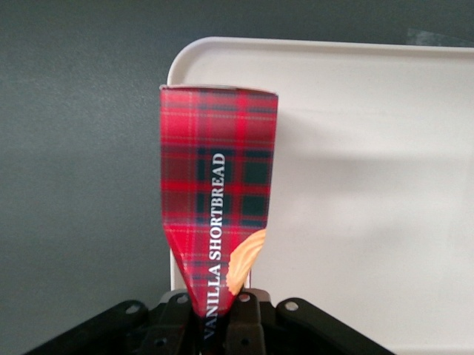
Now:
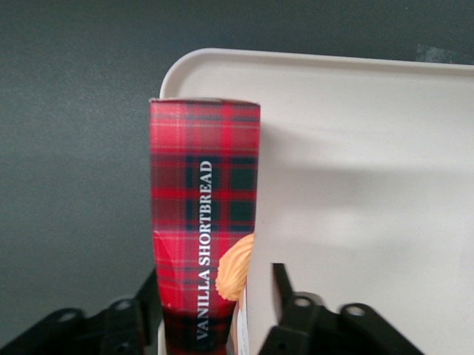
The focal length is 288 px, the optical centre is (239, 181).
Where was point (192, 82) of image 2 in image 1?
[196, 69]
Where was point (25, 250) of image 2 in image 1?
[47, 229]
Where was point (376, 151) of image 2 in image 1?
[369, 130]
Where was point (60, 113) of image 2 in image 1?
[74, 101]
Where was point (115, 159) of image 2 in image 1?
[126, 143]
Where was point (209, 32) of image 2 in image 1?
[211, 22]
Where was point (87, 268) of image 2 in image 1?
[104, 245]
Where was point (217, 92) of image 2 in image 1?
[220, 78]
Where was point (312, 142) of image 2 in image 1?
[309, 123]
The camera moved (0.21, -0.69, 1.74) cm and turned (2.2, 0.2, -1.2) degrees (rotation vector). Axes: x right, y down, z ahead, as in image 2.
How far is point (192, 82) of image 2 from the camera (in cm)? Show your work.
Match in image 1: (196, 69)
Lens distortion: small
Without the rotation = (196, 69) rotated by (-2.2, -0.2, 1.2) degrees = (198, 81)
Parallax in x = 198 - 192 = 6 px, too small to triangulate
Depth ~ 20.5 cm
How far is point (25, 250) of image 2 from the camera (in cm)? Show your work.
Match in image 1: (47, 229)
Lens distortion: small
Without the rotation = (47, 229) rotated by (-2.2, -0.2, 1.2) degrees = (43, 236)
Parallax in x = 43 - 25 = 18 px
Pixels from centre = 43 - 239 = -196 px
Depth = (focal length * move right - pixels from centre * move ahead) / parallax = (288 * 0.21 - (-196) * 1.74) / 18 = (60.48 - (-341.04)) / 18 = 401.52 / 18 = 22.3 cm
